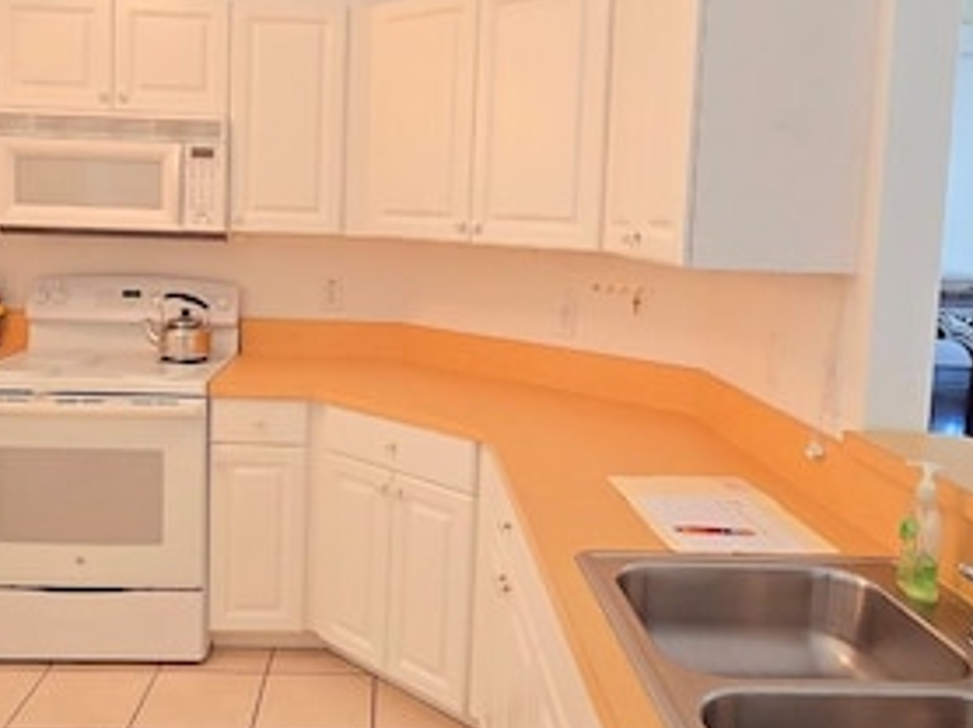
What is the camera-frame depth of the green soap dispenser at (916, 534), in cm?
147.1
